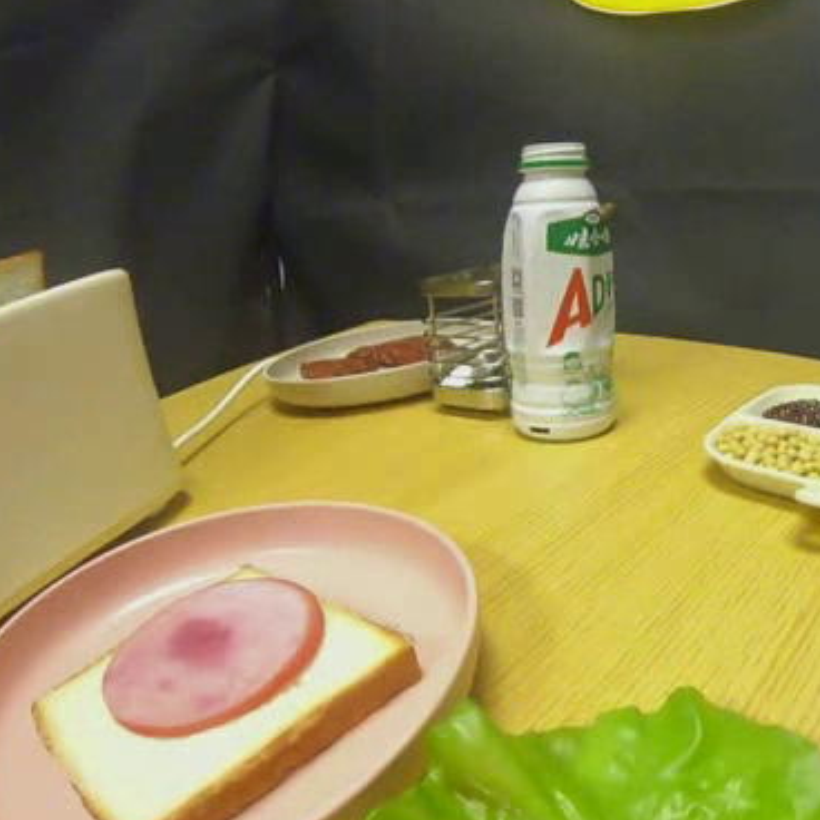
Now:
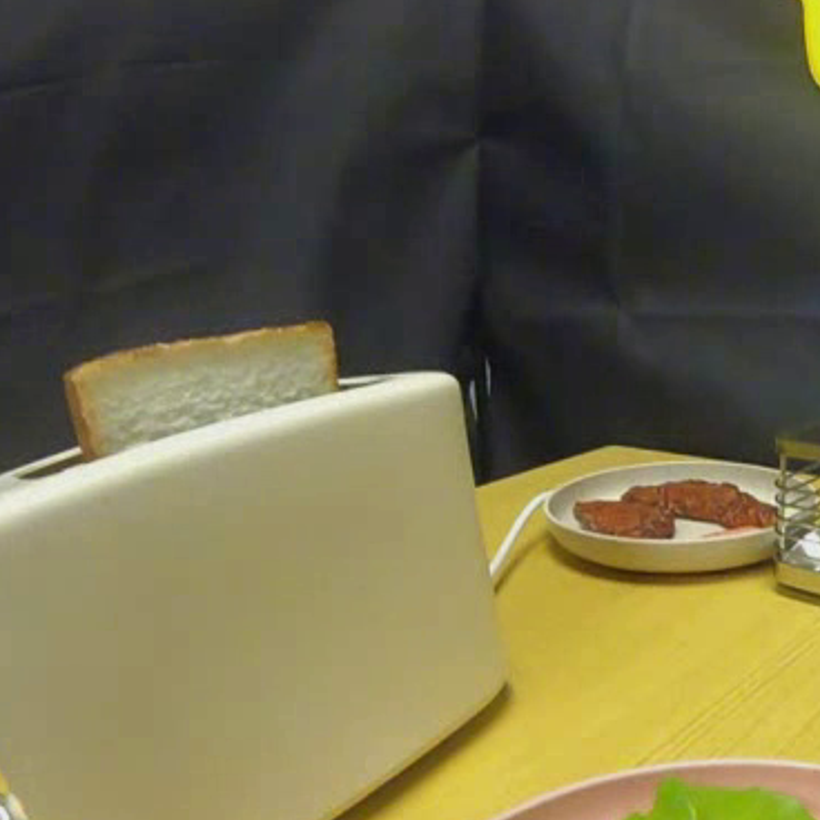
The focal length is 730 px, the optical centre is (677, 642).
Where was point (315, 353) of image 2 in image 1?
[29, 271]
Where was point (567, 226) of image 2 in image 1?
[343, 134]
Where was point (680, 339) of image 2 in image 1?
[432, 223]
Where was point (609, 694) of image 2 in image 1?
[257, 498]
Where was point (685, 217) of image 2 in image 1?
[438, 116]
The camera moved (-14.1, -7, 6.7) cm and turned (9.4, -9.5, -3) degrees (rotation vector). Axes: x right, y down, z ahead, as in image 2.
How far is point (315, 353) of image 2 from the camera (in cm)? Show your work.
In image 1: (29, 271)
Lens distortion: too large to triangulate
Depth by eye: about 22.2 cm
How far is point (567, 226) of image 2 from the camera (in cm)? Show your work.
In image 1: (343, 134)
Lens distortion: too large to triangulate
Depth by eye: about 75.7 cm
